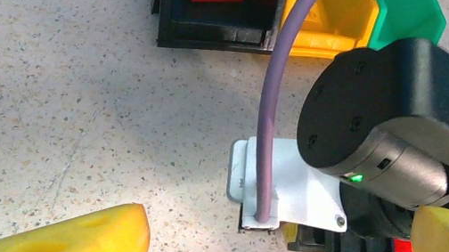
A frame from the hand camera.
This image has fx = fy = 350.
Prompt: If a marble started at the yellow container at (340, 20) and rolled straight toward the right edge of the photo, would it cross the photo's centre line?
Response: no

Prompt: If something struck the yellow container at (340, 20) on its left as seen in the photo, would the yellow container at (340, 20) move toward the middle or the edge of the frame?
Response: the edge

